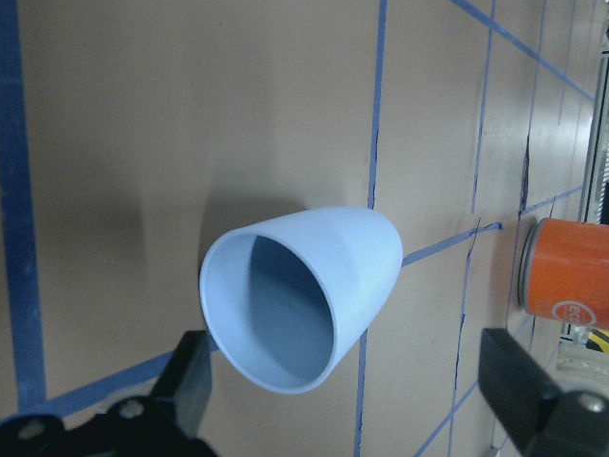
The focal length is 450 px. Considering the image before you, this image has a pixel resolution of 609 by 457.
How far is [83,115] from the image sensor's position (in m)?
0.161

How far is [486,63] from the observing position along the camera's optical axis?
1.713ft

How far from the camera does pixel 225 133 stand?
21.5 centimetres

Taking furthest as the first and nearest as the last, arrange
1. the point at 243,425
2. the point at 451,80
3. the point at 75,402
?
1. the point at 451,80
2. the point at 243,425
3. the point at 75,402

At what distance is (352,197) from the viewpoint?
32.1cm

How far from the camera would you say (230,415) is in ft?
0.786

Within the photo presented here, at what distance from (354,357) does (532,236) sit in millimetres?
568

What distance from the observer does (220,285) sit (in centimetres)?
21.9

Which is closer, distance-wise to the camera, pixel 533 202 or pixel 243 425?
pixel 243 425

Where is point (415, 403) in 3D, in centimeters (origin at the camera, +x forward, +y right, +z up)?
(45.7, 11.3, -18.0)

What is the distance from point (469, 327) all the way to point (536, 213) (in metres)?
0.356

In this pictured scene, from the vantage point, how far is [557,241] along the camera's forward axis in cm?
75.2

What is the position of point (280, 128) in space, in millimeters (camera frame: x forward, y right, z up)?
(247, -13, 55)

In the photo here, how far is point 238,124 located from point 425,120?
0.786 feet

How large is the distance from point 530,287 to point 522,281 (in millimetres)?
15

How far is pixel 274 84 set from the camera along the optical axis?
239 mm

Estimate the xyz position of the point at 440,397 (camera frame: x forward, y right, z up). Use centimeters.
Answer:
(51.8, 15.8, -19.7)

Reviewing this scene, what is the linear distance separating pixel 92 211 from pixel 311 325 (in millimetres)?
129

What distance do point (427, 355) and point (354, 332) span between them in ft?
0.983

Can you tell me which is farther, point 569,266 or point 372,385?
point 569,266

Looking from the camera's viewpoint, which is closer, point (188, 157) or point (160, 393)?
point (160, 393)

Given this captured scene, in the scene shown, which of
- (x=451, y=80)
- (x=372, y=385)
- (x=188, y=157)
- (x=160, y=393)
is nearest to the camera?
(x=160, y=393)

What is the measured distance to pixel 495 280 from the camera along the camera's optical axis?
2.143 ft
